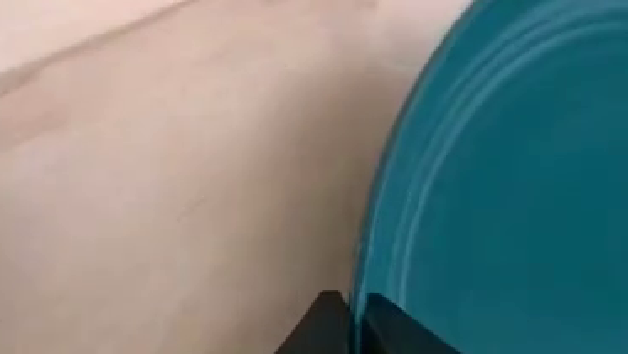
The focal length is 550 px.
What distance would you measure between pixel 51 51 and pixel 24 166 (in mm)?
22

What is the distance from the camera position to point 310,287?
0.125m

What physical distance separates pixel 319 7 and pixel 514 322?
91 mm

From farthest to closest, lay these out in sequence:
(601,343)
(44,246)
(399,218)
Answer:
(601,343)
(399,218)
(44,246)

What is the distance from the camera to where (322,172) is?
0.132 metres

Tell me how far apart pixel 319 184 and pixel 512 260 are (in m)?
0.050

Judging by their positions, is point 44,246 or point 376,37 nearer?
point 44,246

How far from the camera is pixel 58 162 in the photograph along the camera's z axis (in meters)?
0.098

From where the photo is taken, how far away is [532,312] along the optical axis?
0.133 metres

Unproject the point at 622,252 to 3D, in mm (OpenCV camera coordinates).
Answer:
(80, 20, 141)

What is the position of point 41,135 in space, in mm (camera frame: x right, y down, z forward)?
(-49, -7, 97)

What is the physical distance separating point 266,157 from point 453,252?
48 millimetres

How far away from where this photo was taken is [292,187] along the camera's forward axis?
12.6 centimetres

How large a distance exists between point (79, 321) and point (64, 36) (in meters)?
0.052

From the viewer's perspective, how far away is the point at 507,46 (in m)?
0.126

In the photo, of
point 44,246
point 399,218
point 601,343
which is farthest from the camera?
point 601,343

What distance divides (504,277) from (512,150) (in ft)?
0.100

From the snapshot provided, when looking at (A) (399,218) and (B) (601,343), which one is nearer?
(A) (399,218)

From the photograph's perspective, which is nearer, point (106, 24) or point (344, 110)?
point (106, 24)

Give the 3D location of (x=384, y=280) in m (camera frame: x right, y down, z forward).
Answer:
(0.015, 0.022, 0.113)

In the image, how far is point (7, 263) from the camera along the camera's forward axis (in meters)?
0.091

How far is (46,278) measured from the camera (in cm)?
9.4

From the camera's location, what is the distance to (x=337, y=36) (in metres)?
0.141
